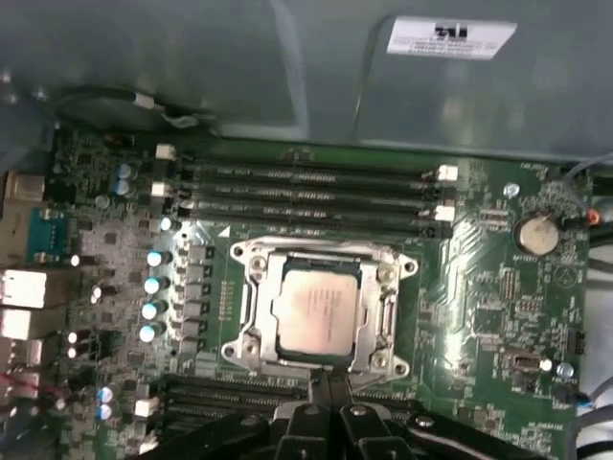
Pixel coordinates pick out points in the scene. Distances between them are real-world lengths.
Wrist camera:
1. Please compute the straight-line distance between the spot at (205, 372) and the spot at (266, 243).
8.0 centimetres
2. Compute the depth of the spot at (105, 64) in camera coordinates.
13.9 centimetres
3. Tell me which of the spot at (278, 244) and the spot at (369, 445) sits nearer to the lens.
the spot at (369, 445)
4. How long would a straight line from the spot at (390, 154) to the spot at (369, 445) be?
15.5 centimetres
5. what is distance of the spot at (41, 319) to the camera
19.6 centimetres
